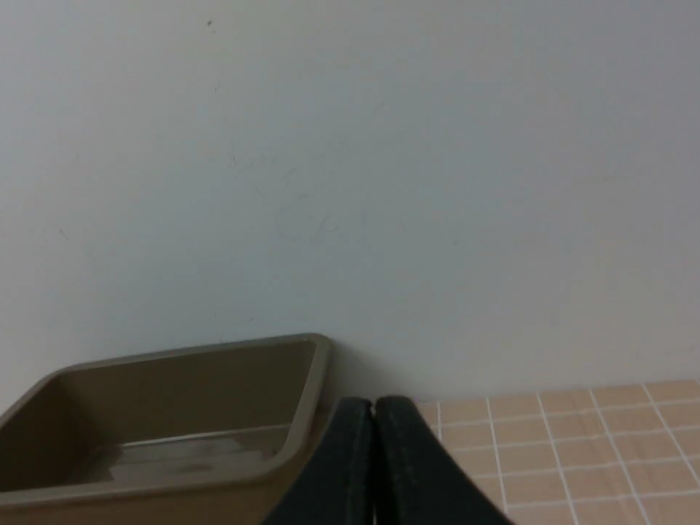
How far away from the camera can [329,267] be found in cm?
63.3

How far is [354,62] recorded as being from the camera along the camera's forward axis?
56.0cm

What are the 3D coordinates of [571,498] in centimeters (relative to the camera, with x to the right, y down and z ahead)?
(16.8, 17.9, 50.1)

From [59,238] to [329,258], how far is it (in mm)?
271

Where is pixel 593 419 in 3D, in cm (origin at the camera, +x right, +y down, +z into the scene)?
(21.7, 14.1, 59.1)

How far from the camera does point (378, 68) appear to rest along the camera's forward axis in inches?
22.02

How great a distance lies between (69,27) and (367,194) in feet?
0.97

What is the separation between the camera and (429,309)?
2.085 ft

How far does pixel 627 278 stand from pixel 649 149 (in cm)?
11.7

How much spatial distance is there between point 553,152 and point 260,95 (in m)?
0.26

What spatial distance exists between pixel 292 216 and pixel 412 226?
11.2 centimetres

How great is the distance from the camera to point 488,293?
2.039 ft

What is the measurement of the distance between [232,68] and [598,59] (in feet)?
0.99

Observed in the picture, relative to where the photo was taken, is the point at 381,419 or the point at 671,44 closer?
the point at 381,419

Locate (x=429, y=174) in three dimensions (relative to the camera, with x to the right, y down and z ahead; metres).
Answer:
(0.070, -0.078, 0.587)

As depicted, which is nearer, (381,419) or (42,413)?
(381,419)

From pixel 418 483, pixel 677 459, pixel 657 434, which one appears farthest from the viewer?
pixel 657 434

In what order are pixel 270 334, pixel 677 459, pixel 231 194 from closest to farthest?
pixel 677 459 < pixel 231 194 < pixel 270 334

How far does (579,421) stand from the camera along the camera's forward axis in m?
0.59

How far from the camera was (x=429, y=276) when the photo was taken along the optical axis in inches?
24.53

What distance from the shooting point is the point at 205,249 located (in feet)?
2.11

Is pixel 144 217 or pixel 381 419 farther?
pixel 144 217

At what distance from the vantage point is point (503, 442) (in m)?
0.58
